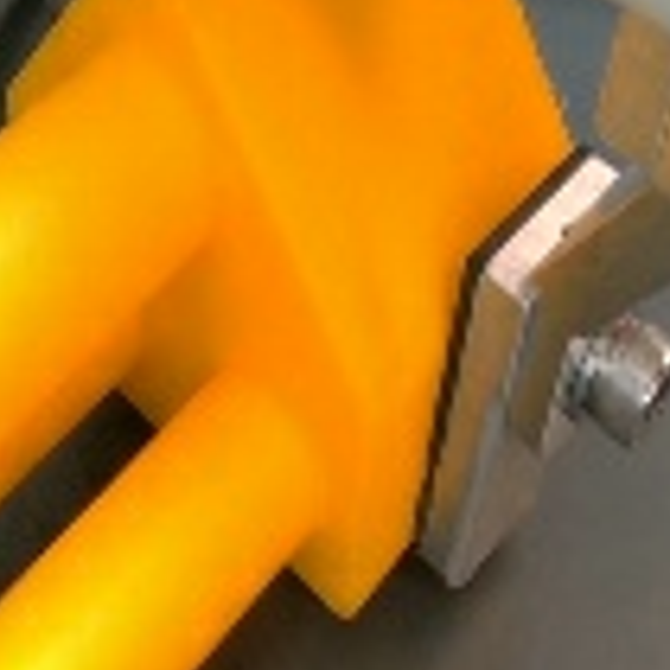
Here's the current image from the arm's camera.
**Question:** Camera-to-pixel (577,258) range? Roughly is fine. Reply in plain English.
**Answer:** Roughly 11cm from the viewpoint.

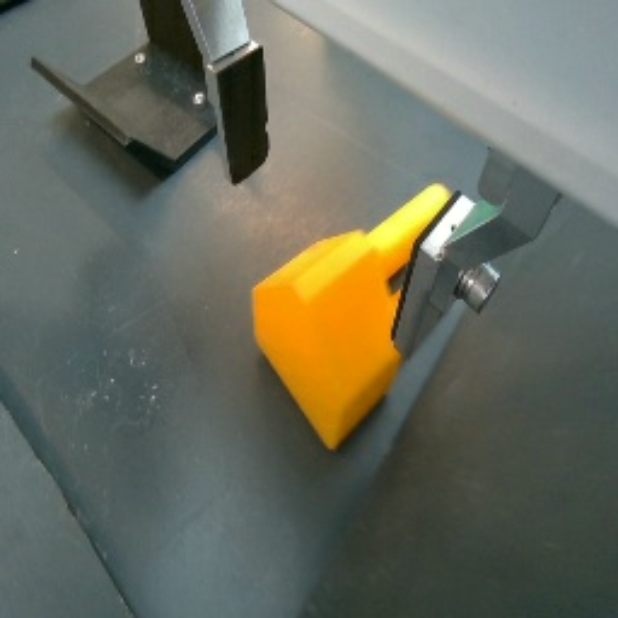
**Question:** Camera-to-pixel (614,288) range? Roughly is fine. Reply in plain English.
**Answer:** Roughly 15cm from the viewpoint.

